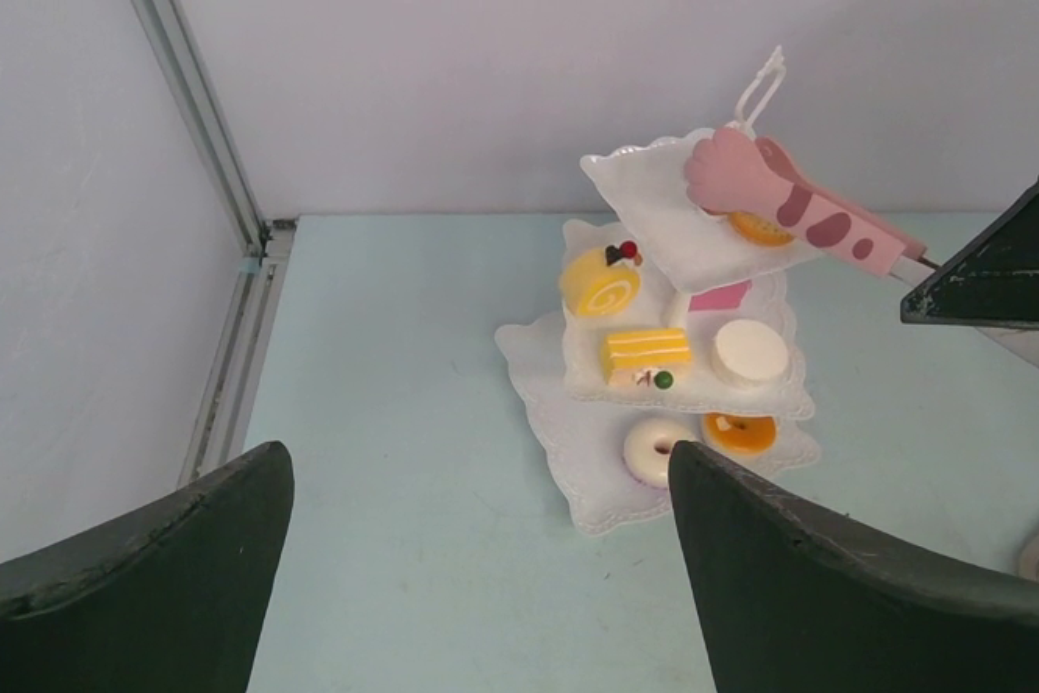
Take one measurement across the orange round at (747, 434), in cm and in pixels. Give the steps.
Actual size ≈ 6.5 cm
Opposite edges: (704, 431), (776, 437)
Size in pixels = √((776 − 704)² + (437 − 431)²) = 72 px
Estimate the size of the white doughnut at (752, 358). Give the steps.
Actual size ≈ 6.0 cm
Opposite edges: (712, 353), (788, 353)
Size in pixels = 788 − 712 = 76 px
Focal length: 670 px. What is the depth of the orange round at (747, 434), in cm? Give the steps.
Distance = focal length × actual size ÷ size in pixels = 670 × 6.5 ÷ 72 = 60.5 cm
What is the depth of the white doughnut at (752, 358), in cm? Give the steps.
Distance = focal length × actual size ÷ size in pixels = 670 × 6.0 ÷ 76 = 52.9 cm
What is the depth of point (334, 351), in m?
0.722
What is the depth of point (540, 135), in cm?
74.5
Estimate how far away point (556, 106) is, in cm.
71.5
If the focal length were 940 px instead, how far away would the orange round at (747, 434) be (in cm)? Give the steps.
Distance = focal length × actual size ÷ size in pixels = 940 × 6.5 ÷ 72 = 84.9 cm
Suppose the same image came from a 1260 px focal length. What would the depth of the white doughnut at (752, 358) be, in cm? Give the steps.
Distance = focal length × actual size ÷ size in pixels = 1260 × 6.0 ÷ 76 = 99.5 cm
